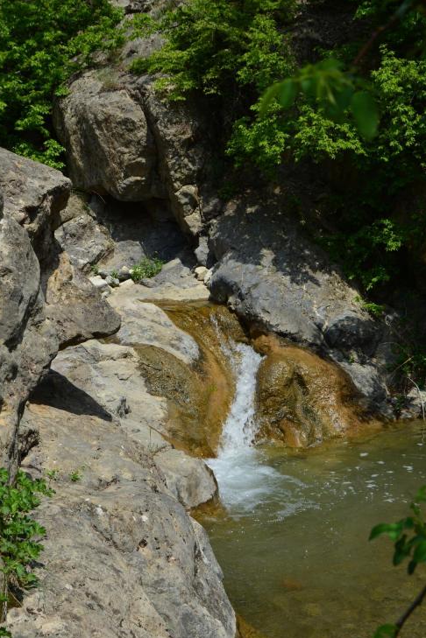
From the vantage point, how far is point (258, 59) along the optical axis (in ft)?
42.9

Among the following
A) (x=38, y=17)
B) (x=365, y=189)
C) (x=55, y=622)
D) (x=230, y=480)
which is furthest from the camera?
(x=38, y=17)

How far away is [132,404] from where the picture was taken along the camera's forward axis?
384 inches

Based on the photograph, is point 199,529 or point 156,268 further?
point 156,268

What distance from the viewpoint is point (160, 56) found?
14854mm

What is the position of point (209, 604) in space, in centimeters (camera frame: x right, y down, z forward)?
(-2, 215, 524)

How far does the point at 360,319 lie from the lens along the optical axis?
40.4 feet

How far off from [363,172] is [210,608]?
10059 millimetres

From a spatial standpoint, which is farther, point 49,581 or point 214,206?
point 214,206

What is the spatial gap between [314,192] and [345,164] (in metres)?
0.85

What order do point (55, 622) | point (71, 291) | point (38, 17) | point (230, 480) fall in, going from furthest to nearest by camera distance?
1. point (38, 17)
2. point (230, 480)
3. point (71, 291)
4. point (55, 622)

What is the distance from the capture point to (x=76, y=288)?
7.42m

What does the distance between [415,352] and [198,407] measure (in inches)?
164

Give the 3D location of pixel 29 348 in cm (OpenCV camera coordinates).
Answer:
(-157, 25, 597)

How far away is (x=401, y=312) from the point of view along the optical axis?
42.3 ft

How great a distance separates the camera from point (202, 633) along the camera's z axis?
4747 mm

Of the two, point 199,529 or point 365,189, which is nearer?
point 199,529

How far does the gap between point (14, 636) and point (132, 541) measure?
1.33 metres

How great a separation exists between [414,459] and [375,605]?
4053 millimetres

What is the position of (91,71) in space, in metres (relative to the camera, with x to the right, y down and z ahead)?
(-2.82, -5.76, 16.46)

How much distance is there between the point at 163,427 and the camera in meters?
9.65

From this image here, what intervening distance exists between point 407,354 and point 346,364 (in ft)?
3.73

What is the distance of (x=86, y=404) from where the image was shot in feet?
23.7
